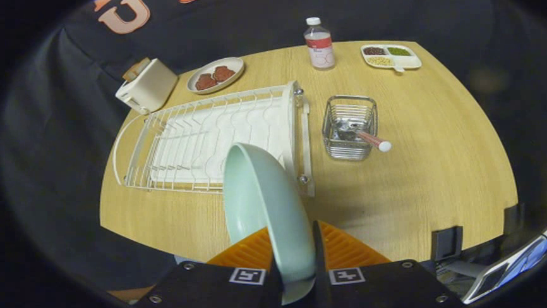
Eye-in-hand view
### So how far away from us is the round wooden table seen at 439,158 in this picture?
A: 1.504 m B: 0.871 m C: 0.505 m D: 0.293 m
D: 0.293 m

### What depth would a depth sensor at the camera report for the divided snack tray seen at 390,57?
A: 0.430 m B: 0.705 m
A: 0.430 m

### Do you think the spoon seen at 372,139 or the surface at 398,97 is closer to the camera?
A: the spoon seen at 372,139 B: the surface at 398,97
A: the spoon seen at 372,139

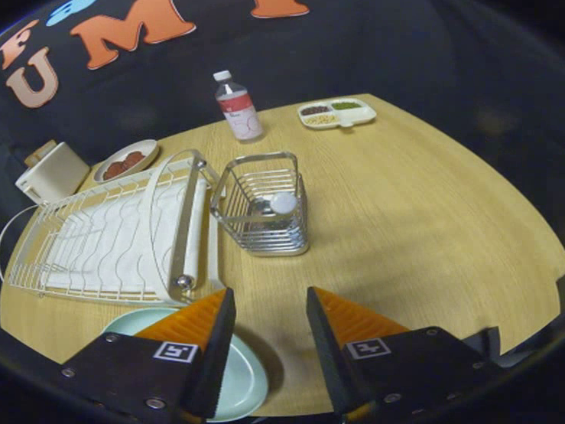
### So how far away from us is the wooden table seen at 413,228 in this picture?
A: 0.836 m B: 0.143 m C: 0.464 m D: 0.258 m
D: 0.258 m

### What depth would a depth sensor at the camera report for the small shallow dish seen at 127,161?
A: 0.521 m B: 0.308 m
A: 0.521 m

### Do you think the surface at 374,129 or the dish rack seen at 108,243 is closer to the camera?
A: the surface at 374,129 B: the dish rack seen at 108,243
B: the dish rack seen at 108,243

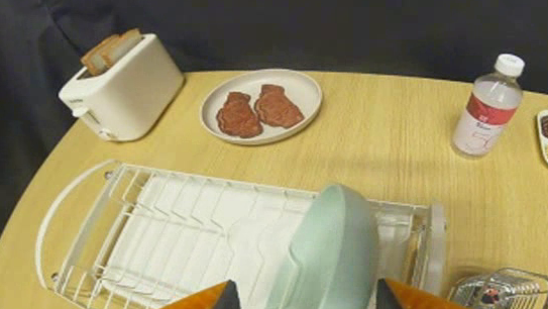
### So how far away from us is the white toaster seen at 122,85 in this picture?
A: 0.283 m B: 0.472 m
B: 0.472 m

### What depth would a depth sensor at the camera report for the round wooden table seen at 410,140?
A: 0.434 m B: 0.206 m
A: 0.434 m

### Do you think the surface at 170,84 or the surface at 115,262 is closer to the camera?
A: the surface at 170,84 B: the surface at 115,262
B: the surface at 115,262

